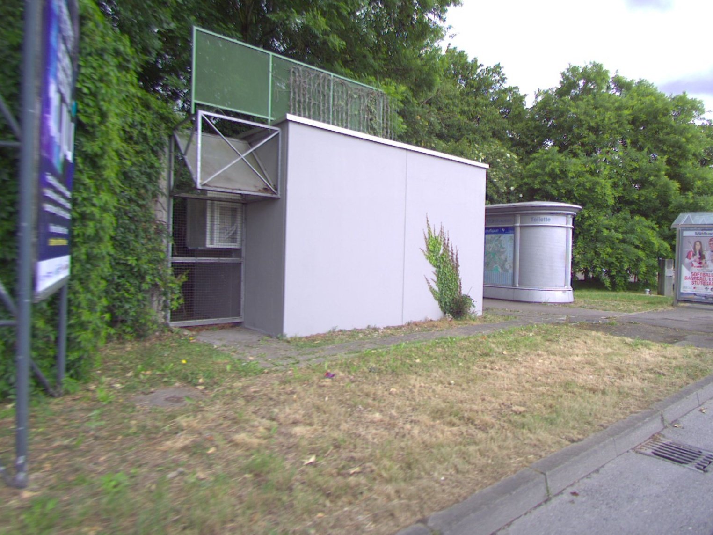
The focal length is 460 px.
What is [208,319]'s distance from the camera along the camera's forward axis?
27.1 ft

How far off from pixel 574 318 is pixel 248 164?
24.0ft

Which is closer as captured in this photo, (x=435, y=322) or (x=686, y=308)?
(x=435, y=322)

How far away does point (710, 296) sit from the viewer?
484 inches

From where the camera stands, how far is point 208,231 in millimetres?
8382

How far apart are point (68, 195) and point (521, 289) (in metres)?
12.1

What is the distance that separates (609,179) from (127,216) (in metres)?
18.3

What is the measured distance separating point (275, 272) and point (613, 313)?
7980 mm

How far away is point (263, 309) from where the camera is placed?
26.5 ft

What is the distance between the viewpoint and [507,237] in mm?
14099

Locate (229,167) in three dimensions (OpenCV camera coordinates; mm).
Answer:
(-2015, -1536, 7546)

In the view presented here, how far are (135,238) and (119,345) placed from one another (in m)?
1.42

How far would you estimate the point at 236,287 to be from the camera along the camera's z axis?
8909 millimetres

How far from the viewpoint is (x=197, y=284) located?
34.5 feet

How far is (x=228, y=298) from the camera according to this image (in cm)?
919

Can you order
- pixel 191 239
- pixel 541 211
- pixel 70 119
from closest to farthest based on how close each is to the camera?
pixel 70 119, pixel 191 239, pixel 541 211

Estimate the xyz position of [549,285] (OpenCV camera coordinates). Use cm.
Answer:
(564, 52, 1326)

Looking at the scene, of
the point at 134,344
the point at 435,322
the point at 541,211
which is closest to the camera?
the point at 134,344

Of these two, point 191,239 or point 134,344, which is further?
point 191,239

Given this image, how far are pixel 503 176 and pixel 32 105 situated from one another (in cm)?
2017

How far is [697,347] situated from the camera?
6698 millimetres

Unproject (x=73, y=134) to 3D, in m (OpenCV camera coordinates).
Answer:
(-2.49, -1.13, 4.26)

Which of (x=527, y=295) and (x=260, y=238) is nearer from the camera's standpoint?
(x=260, y=238)
